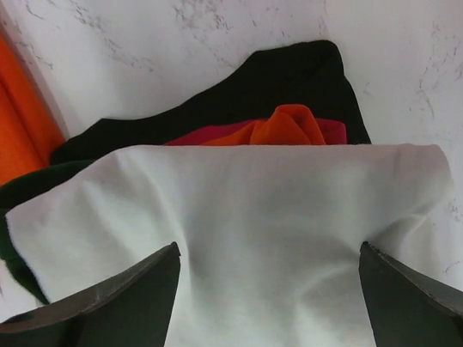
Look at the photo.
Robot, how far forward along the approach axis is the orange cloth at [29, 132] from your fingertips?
Looks like 11.1 cm.
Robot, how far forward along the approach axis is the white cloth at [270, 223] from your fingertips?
Looks like 0.8 cm.
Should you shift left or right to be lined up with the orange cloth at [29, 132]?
Left, no doubt.
